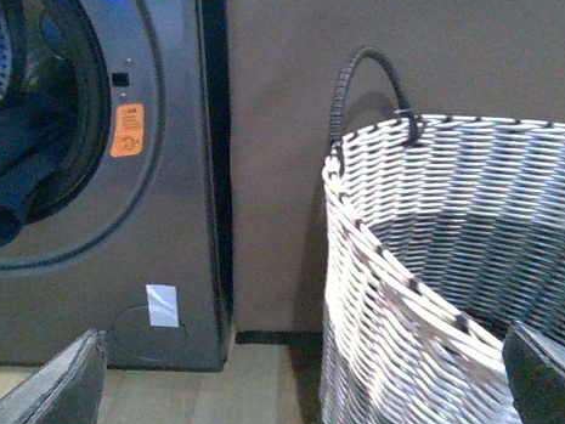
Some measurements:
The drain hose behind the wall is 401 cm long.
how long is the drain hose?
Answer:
401 cm
How far away from the viewer does point (404,125) sit?
Answer:
In this image, the depth of point (404,125) is roughly 53.5 cm.
depth of the woven basket at (472,237)
Answer:
Looking through the camera, the woven basket at (472,237) is about 62.2 cm away.
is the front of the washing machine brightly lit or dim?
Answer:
Dim
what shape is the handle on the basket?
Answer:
It's a curved arch, like an upside-down U.
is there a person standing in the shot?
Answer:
No, nobody in view
